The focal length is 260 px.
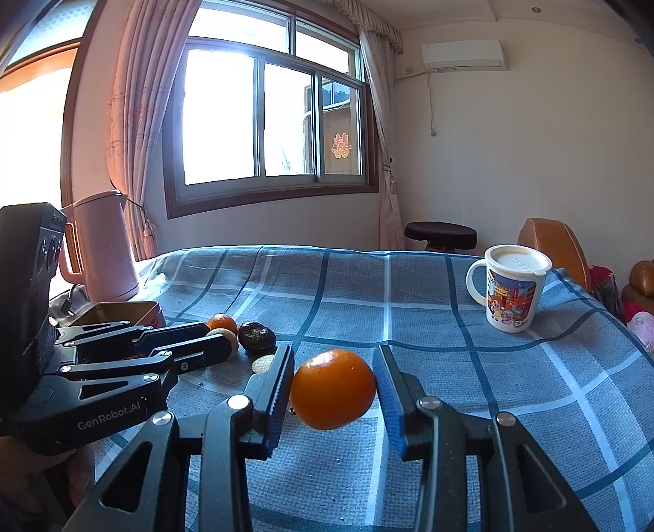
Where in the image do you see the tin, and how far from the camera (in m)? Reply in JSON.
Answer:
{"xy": [115, 310], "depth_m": 0.305}

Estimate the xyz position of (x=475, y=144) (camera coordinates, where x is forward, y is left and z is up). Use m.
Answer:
(1.877, -1.302, 1.103)

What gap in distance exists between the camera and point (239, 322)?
13.17 inches

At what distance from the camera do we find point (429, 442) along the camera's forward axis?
60 mm

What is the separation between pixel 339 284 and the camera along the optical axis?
1.357ft

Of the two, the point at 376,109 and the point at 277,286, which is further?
the point at 376,109

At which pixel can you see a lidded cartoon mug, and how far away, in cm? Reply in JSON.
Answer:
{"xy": [512, 289], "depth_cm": 25.9}

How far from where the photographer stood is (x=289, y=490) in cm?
12.3

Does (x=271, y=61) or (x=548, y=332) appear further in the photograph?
(x=271, y=61)

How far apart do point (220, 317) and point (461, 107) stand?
2561 mm

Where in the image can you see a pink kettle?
[102,246]

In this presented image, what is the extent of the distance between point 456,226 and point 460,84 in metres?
1.389

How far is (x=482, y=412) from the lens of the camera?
173 mm

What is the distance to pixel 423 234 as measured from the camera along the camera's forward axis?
191.3 cm

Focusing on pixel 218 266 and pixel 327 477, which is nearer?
pixel 327 477

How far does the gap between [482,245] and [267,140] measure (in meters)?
1.971

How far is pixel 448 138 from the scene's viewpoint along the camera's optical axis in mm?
2030

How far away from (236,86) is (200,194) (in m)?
0.735

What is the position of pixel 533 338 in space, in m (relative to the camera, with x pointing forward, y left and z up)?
(0.249, -0.265, -0.087)

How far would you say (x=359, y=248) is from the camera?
7.568 ft
